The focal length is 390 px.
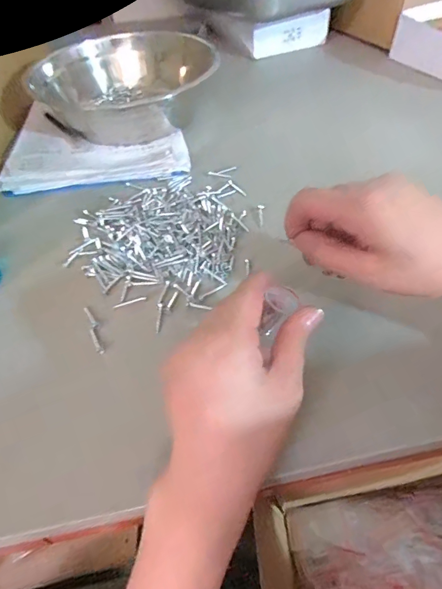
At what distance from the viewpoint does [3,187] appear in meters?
0.462

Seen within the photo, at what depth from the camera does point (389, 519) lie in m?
0.375

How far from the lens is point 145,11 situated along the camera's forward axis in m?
0.879

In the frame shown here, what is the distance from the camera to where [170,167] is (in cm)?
46.9

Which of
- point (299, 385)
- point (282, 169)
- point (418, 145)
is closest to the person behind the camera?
point (299, 385)

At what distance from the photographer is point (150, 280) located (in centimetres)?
36.4

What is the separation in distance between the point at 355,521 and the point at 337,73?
0.658 m

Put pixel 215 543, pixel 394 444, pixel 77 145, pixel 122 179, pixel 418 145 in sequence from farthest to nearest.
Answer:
1. pixel 418 145
2. pixel 77 145
3. pixel 122 179
4. pixel 394 444
5. pixel 215 543

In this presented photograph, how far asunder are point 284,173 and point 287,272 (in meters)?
0.461

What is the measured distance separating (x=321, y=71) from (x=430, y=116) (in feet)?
0.656

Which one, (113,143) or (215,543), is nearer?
(215,543)

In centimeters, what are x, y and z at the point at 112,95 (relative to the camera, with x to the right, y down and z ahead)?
(-16.6, -30.2, 59.5)

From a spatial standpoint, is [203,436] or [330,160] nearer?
[203,436]

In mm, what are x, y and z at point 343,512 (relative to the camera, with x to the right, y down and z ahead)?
(120, 214, 383)

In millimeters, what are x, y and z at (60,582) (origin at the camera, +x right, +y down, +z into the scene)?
(-340, 613, 831)

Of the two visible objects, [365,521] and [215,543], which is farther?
[365,521]

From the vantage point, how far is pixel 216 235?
15.36 inches

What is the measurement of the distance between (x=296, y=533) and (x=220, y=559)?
0.217 meters

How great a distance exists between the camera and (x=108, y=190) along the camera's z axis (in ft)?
1.505

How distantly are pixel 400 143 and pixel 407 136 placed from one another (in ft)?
0.047

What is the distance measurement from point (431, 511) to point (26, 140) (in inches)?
25.32

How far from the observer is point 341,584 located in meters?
0.345

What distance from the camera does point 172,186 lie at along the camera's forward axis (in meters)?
0.452
